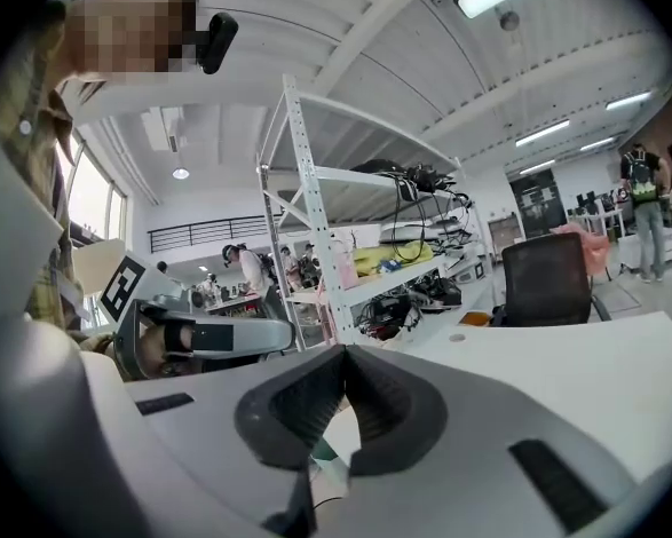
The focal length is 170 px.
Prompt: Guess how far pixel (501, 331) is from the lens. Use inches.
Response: 16.8 in

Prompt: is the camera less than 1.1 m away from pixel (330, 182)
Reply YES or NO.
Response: YES

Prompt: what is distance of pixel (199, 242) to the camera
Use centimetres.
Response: 513.1 cm

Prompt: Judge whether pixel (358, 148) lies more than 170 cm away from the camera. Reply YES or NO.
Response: NO

